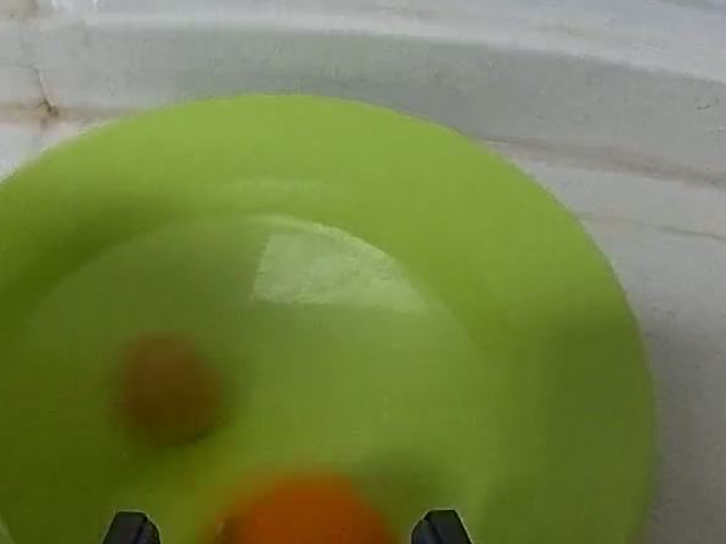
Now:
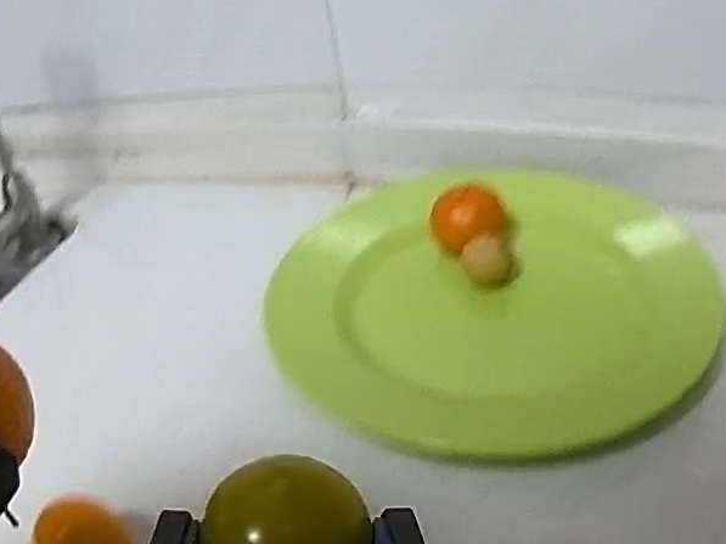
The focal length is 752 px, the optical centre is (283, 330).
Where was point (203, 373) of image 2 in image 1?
out of view
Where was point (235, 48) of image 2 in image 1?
out of view
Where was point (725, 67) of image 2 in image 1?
out of view
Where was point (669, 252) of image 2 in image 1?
[550, 285]
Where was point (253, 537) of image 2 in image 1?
moved
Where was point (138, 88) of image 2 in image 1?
out of view
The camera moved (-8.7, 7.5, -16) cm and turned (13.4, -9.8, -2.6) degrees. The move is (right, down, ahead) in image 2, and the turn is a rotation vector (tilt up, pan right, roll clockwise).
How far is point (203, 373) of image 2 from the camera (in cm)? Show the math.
In image 1: out of view, so can't triangulate
Estimated depth ≈ 36.0 cm
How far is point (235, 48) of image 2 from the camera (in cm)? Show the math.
In image 1: out of view, so can't triangulate
Estimated depth ≈ 47.4 cm
